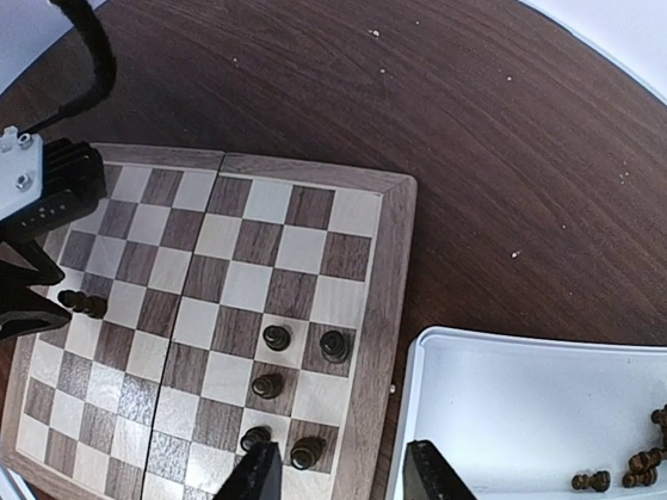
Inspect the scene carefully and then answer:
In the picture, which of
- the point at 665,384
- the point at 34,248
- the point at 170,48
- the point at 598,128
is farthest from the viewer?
the point at 170,48

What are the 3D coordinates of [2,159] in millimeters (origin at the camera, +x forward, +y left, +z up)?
(139, 151, 40)

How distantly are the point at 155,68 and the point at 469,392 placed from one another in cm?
41.2

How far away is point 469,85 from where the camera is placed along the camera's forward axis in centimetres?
33.8

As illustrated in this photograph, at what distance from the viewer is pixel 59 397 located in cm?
23.6

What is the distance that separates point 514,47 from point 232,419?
0.42 metres

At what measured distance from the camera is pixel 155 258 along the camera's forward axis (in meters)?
0.27

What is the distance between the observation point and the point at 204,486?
216mm

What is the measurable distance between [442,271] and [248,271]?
0.440ft

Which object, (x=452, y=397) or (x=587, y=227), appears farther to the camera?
(x=587, y=227)

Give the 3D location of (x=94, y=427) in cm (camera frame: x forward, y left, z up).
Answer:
(22.9, 16.5, -12.3)

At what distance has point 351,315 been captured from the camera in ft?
0.82

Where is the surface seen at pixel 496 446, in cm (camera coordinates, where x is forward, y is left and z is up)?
(23.5, -10.9, -13.2)

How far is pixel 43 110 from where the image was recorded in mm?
362

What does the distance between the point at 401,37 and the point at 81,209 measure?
1.100 feet

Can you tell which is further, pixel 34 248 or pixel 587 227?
pixel 587 227

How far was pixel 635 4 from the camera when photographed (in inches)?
11.60

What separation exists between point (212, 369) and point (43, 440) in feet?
0.51

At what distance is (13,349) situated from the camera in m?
0.27

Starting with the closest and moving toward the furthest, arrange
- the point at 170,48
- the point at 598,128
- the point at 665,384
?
the point at 665,384 < the point at 598,128 < the point at 170,48

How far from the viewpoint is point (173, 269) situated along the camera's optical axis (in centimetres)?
26.5

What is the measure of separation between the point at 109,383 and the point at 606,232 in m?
0.40

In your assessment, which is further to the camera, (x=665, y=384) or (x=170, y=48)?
(x=170, y=48)
